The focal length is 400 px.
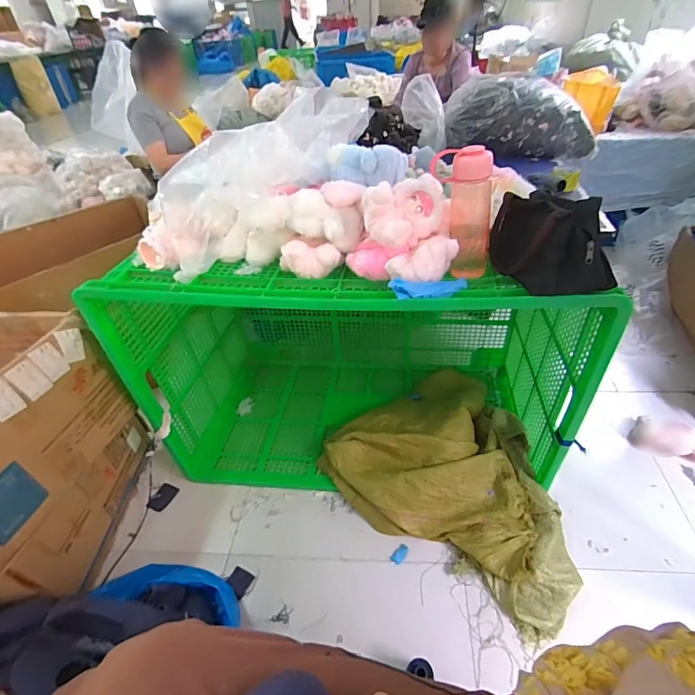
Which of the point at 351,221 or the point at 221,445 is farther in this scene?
the point at 221,445

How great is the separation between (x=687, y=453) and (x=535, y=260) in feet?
3.195

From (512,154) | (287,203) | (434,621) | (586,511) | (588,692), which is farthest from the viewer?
(512,154)

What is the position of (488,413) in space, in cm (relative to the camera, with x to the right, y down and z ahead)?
(44.0, 20.5, 120.1)

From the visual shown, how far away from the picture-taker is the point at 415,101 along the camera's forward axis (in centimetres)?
177.4

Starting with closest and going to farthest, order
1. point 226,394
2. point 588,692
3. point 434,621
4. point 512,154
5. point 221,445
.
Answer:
point 588,692 < point 434,621 < point 221,445 < point 226,394 < point 512,154

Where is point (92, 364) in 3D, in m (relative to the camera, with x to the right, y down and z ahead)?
(-0.585, 0.042, 0.950)

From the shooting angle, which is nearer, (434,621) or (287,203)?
(287,203)

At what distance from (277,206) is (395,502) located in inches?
29.94

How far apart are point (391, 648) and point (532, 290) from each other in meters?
0.821

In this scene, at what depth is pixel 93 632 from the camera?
798 mm

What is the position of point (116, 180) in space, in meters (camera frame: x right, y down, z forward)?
(-1.330, -0.961, 2.434)

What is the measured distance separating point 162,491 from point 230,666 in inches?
38.61

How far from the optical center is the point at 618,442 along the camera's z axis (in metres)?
1.209

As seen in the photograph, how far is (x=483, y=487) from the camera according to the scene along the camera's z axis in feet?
3.364

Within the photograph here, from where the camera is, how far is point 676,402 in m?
1.279

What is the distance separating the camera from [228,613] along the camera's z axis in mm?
861

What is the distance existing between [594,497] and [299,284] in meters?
0.993

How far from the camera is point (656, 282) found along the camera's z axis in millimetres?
1687

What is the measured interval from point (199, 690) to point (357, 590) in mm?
666

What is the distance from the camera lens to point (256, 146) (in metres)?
0.753

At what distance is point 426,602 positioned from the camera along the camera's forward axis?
907mm

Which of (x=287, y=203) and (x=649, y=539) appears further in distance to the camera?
(x=649, y=539)
